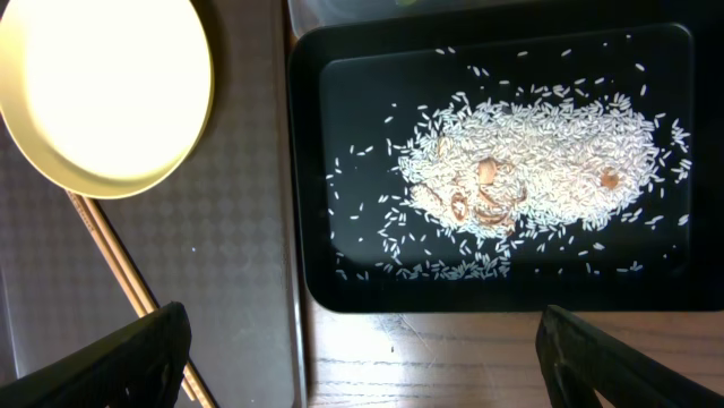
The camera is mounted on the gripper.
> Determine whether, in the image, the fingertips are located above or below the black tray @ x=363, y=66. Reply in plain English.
In the image, the fingertips are below the black tray @ x=363, y=66.
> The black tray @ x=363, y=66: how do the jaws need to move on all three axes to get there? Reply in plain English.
The move that takes the tool tip to the black tray, in its own frame, is 0.1in to the right, 2.0in up and 8.3in forward.
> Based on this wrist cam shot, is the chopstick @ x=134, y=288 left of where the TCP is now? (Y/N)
Y
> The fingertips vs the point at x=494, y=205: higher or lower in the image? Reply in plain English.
In the image, the fingertips appear lower than the point at x=494, y=205.
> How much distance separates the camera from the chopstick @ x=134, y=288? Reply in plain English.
Looking through the camera, the chopstick @ x=134, y=288 is about 12.4in away.
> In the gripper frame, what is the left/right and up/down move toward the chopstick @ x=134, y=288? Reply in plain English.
To center the chopstick @ x=134, y=288 on the tool axis, the gripper moves 7.7in to the left and 5.0in down.
